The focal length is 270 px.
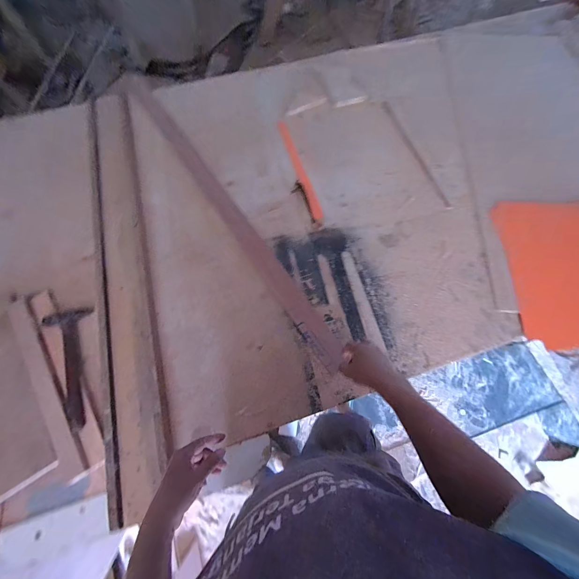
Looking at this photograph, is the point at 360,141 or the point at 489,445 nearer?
the point at 360,141

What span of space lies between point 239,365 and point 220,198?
499mm

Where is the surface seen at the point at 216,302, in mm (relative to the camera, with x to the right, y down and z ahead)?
(-191, 35, 691)

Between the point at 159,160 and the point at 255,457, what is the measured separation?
2.958 feet

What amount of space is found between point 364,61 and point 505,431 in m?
1.777

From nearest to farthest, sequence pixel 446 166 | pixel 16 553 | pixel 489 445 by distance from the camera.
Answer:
pixel 16 553
pixel 446 166
pixel 489 445

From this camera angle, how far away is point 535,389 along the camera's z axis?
4.430ft

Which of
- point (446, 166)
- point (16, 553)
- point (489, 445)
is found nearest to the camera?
point (16, 553)

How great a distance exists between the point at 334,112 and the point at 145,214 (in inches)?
28.71

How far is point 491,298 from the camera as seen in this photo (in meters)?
0.704

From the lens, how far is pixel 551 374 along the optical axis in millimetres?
1401

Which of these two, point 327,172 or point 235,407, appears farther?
point 327,172

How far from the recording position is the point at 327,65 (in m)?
1.051

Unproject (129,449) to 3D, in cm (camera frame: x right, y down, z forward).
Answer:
(-34.0, 34.1, 56.5)

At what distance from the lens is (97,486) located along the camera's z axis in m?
0.546

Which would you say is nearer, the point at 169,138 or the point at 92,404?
the point at 92,404

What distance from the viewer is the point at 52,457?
54.9 cm

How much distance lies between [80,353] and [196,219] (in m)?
0.443

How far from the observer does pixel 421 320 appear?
68.4cm

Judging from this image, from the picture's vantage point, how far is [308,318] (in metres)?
0.682

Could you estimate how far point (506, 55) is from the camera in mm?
1101

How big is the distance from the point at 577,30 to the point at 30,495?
2301mm

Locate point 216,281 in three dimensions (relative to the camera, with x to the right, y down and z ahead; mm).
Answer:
(-197, -21, 715)
